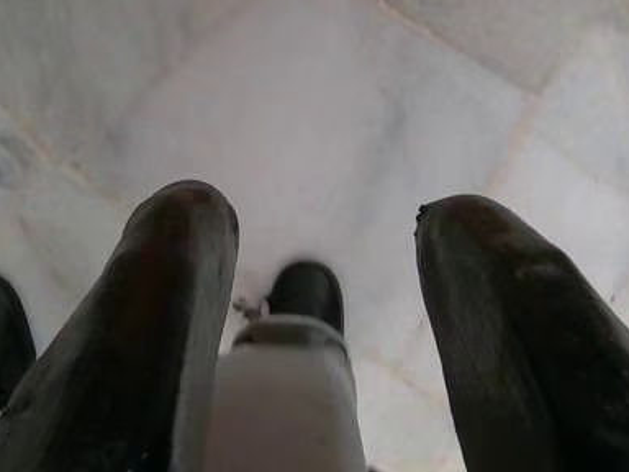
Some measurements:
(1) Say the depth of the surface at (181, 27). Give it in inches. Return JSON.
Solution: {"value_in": 24.7}
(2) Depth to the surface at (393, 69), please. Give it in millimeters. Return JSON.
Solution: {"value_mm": 625}
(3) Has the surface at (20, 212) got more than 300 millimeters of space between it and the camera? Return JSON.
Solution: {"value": true}
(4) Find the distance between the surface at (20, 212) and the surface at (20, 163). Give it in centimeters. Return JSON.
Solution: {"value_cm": 5.0}
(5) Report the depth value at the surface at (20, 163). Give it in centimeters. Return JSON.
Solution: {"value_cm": 64.9}
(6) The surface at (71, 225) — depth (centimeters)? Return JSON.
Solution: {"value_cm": 65.2}
